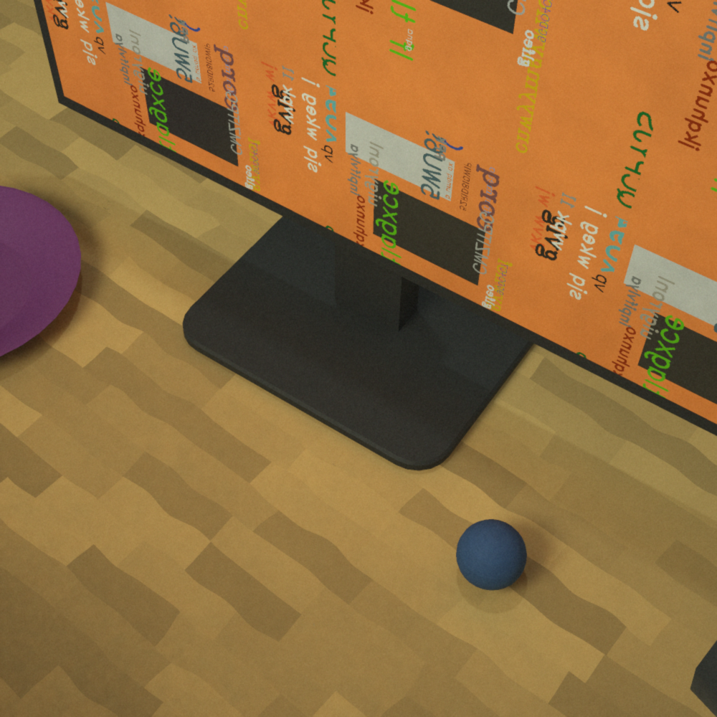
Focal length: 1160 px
Depth of the monitor at (432, 187) from the viewer? Give it in inches. No need to be exact. Just the number.
27
Depth of the ball at (491, 554) from the viewer? Give it in inches. No need to be exact. Just the number.
27
Depth of the spot at (408, 315) from the viewer? Give it in inches. No need to be exact. Just the number.
33
Depth of the spot at (294, 111) from the viewer? Give it in inches. No need to be exact. Just the number.
28
Depth of the spot at (64, 95) from the viewer? Give it in inches. No need to be exact. Just the number.
34
Depth of the spot at (252, 392) from the viewer? Give it in inches. No need to be exact. Just the number.
32
How far back from the lens is the spot at (329, 277)? Give it in inches. No need to be exact. Just the number.
34
